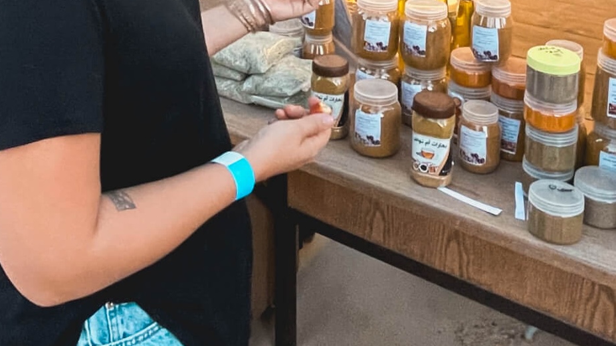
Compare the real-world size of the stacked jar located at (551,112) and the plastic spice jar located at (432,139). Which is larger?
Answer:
the stacked jar
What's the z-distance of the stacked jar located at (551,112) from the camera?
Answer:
188 centimetres
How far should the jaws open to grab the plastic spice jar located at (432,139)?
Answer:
6 centimetres
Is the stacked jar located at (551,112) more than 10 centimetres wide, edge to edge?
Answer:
no
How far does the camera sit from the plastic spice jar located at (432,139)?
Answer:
194 centimetres
